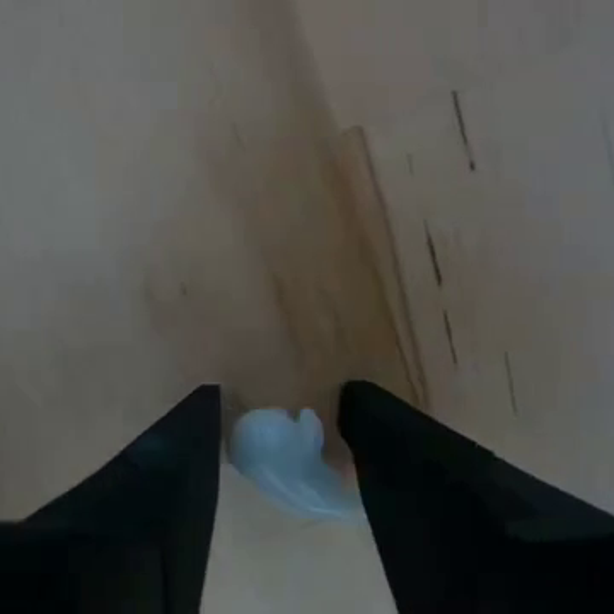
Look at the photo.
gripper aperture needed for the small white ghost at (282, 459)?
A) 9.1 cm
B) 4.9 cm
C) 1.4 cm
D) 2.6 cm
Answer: C
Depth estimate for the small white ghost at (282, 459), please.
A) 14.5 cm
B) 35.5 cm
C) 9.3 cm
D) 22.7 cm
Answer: C
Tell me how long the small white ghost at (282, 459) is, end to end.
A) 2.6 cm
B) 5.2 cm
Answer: A
